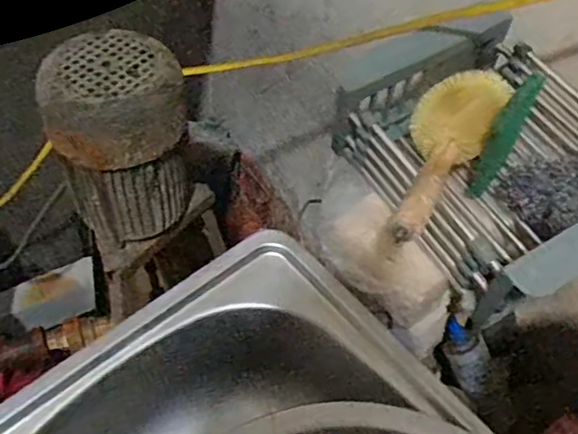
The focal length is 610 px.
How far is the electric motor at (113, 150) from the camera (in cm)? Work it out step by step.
Edges: (120, 28), (120, 246)
Actual size ≈ 23.4 cm
Apparent size = 246 - 28 = 218 px
Depth = focal length · actual size / apparent size = 610 · 23.4 / 218 = 65.5 cm
